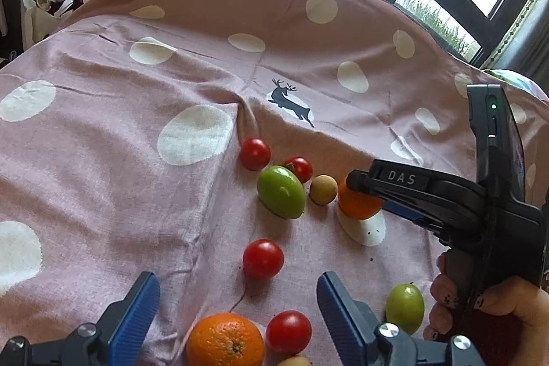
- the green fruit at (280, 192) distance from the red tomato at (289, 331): 10.4 centimeters.
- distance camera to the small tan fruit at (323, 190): 23.5 centimeters.
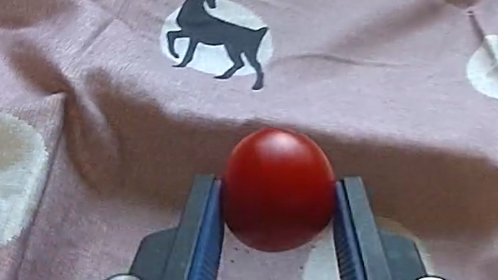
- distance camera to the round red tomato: 10.9 centimeters.
